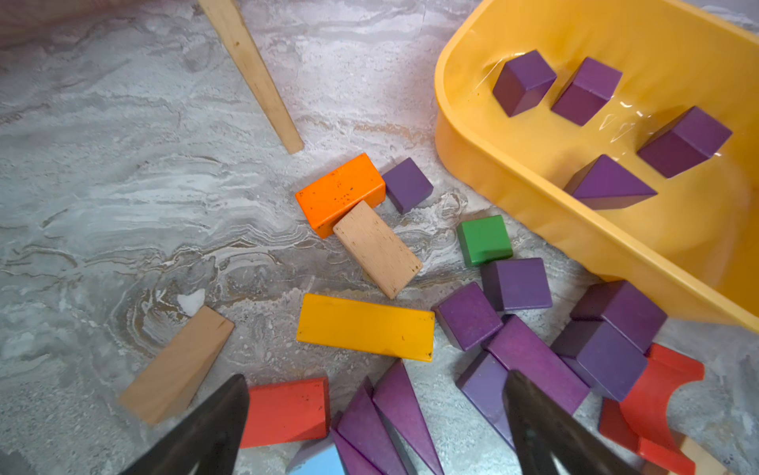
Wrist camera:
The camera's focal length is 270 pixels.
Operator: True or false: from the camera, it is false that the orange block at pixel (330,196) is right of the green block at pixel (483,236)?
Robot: true
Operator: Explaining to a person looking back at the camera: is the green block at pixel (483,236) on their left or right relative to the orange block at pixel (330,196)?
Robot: left
